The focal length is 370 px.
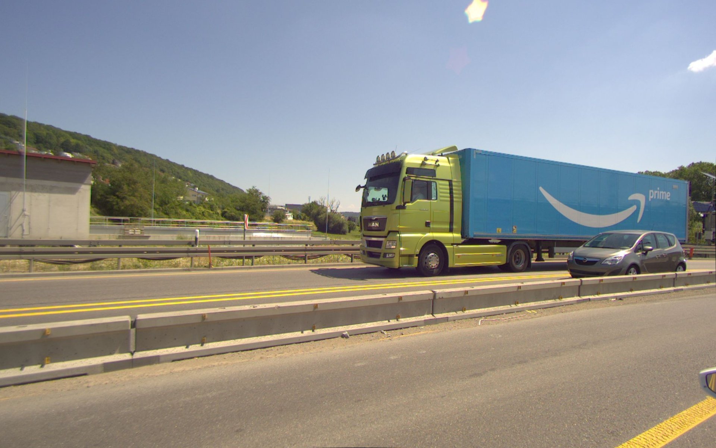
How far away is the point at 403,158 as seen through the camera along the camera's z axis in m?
11.8

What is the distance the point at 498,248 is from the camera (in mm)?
12814

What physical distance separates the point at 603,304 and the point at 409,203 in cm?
551

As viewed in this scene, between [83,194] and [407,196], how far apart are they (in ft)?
65.6

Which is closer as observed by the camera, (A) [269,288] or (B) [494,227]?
(A) [269,288]

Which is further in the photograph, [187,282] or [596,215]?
[596,215]

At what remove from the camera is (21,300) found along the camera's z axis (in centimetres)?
646

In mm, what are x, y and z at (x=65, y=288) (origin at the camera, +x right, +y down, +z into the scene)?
(-6105, 1219, 7584)

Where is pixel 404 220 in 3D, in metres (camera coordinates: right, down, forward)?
(1.30, -0.16, 11.03)

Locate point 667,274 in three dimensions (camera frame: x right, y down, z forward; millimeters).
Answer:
(8096, 1220, 9692)

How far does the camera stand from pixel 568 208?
14327 millimetres

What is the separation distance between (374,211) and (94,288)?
798 cm

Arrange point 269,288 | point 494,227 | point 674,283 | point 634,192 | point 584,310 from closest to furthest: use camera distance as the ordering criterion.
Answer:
point 584,310
point 269,288
point 674,283
point 494,227
point 634,192

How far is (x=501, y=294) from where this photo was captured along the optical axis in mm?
6689

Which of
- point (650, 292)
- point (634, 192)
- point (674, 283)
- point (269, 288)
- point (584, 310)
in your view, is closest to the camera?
point (584, 310)

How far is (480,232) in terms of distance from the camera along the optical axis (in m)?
12.5

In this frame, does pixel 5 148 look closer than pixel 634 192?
No

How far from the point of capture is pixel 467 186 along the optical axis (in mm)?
12119

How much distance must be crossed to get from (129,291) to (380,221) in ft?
23.7

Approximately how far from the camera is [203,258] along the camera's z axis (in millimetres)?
14363

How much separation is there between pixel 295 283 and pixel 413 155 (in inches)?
213

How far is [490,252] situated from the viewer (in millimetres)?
12688

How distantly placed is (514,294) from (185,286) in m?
6.93
